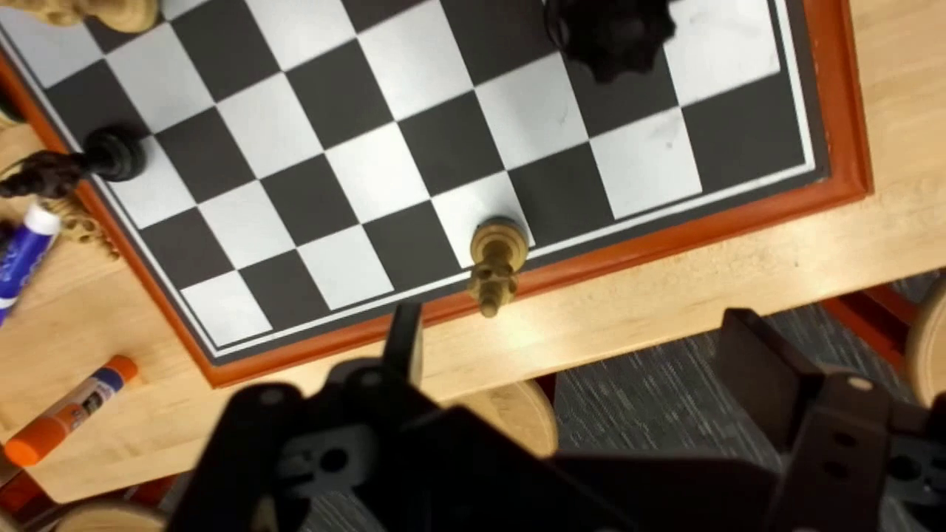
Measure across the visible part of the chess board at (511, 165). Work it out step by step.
Real span ≈ 36.1 cm
Endpoints: (94, 188), (827, 149)
Apparent span = √((827 - 94)² + (188 - 149)²) = 734 px
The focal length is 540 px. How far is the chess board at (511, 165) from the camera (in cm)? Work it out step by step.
Depth = focal length · real span / apparent span = 540 · 36.1 / 734 = 26.6 cm
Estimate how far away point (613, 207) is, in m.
0.256
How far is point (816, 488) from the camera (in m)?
0.077
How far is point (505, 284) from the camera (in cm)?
24.5
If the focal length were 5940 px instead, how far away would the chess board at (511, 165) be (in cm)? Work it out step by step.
Depth = focal length · real span / apparent span = 5940 · 36.1 / 734 = 292.1 cm
